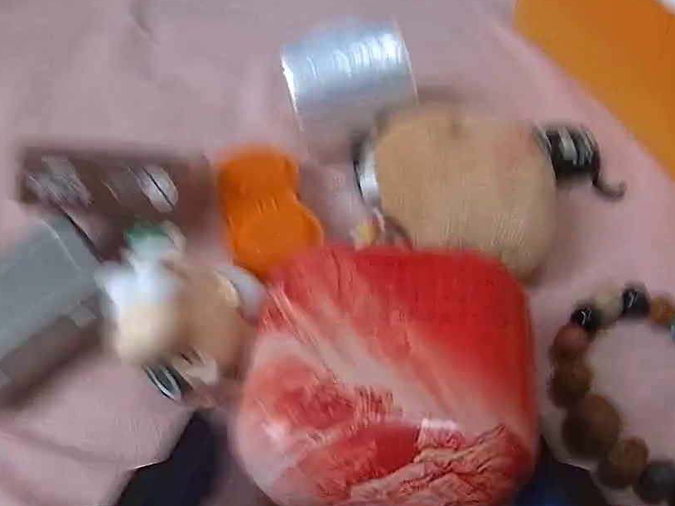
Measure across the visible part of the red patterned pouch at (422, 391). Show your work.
Physical size ~ 5.1 cm
Endpoints: (241, 381), (536, 398)
Apparent size = sqrt((536 - 241)**2 + (398 - 381)**2) = 295 px
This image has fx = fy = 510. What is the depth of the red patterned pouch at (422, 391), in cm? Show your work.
Distance from the camera = focal length * physical size / apparent size = 510 * 5.1 / 295 = 8.8 cm
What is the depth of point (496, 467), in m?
0.076
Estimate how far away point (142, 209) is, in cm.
13.7
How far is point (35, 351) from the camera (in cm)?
11.6
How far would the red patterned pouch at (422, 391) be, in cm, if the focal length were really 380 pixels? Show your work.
Distance from the camera = focal length * physical size / apparent size = 380 * 5.1 / 295 = 6.6 cm
